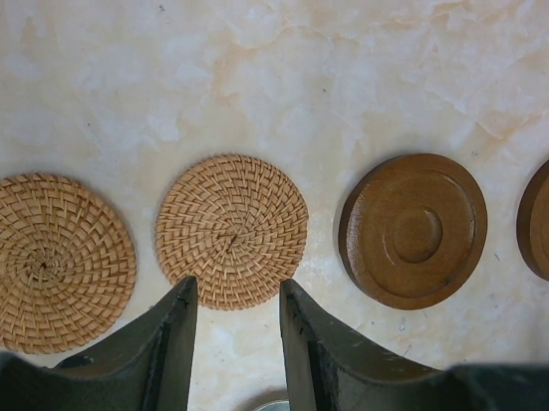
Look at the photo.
In this image, is the wooden coaster near (x=413, y=223) narrower than 20 cm? (yes/no) -> Yes.
Seen from the camera, which is farther off, the wooden coaster near (x=413, y=223) or the woven coaster near (x=37, y=258)? Answer in a sentence. -> The wooden coaster is farther.
